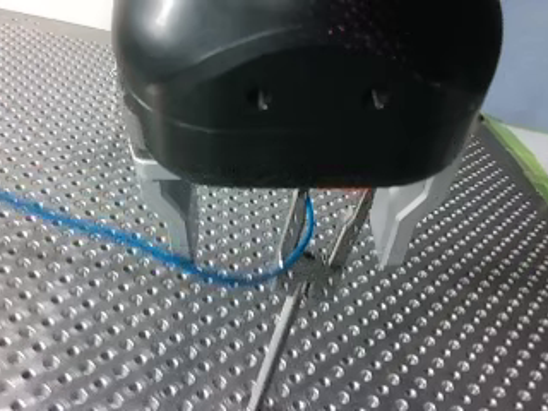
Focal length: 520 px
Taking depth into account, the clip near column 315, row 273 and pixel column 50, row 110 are 42 cm apart.
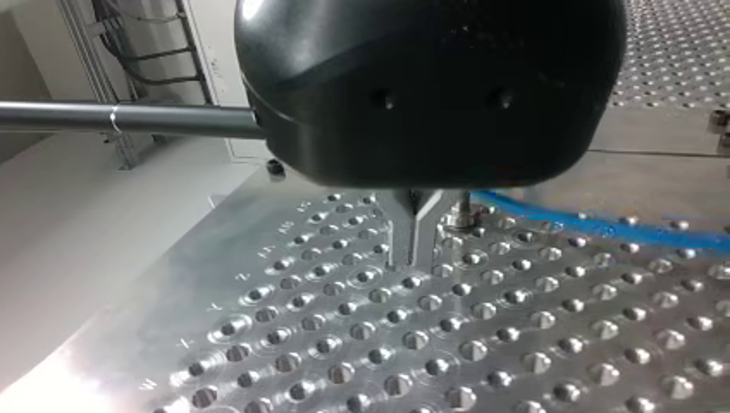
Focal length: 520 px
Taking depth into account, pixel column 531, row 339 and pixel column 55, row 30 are 244 cm apart.
